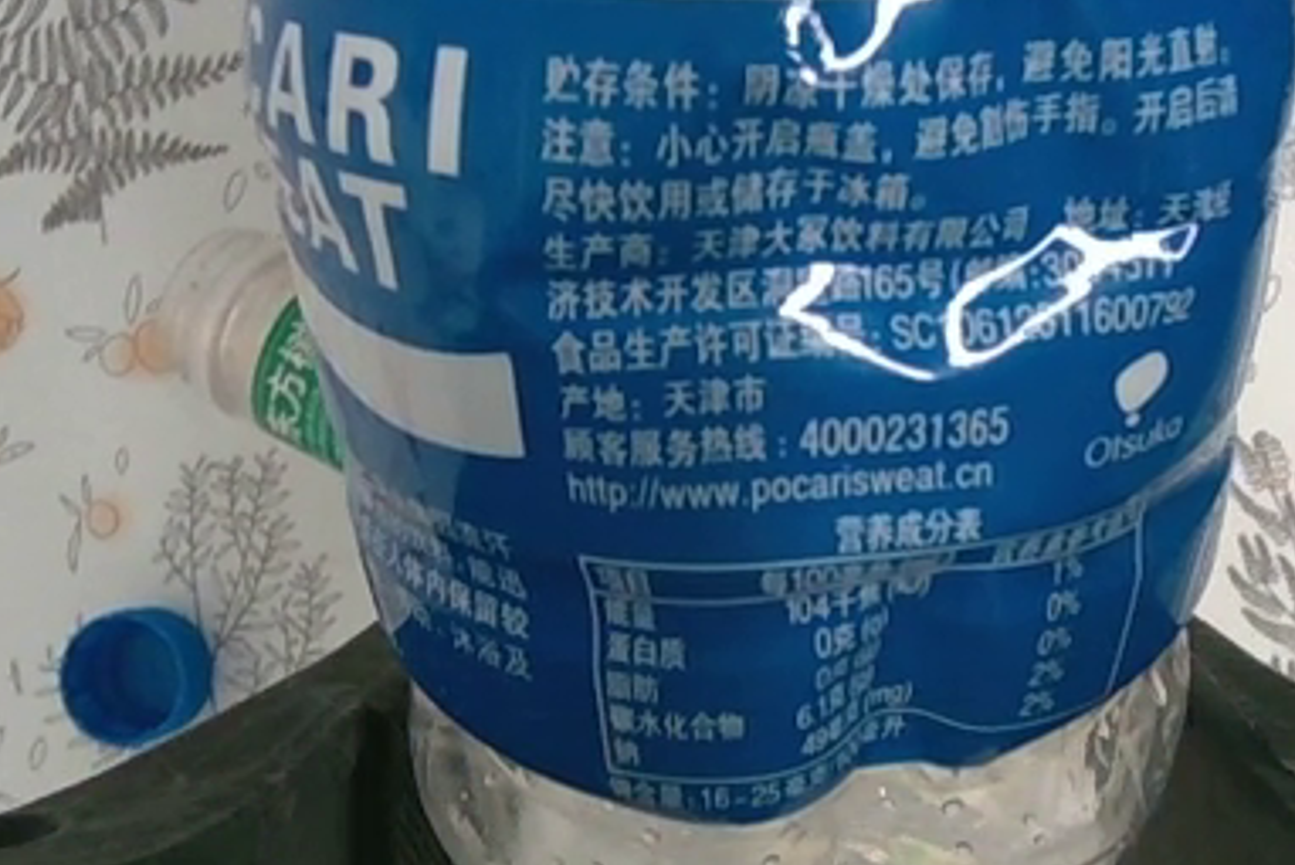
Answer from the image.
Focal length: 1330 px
Judging by the image, how wide do you think the blue label @ <788, 347> is? Answer in cm. Roughly is fine.

approx. 5 cm

Which sits further from the lens, the blue cap @ <140, 663> or the wider bottle @ <774, 35>?

the blue cap

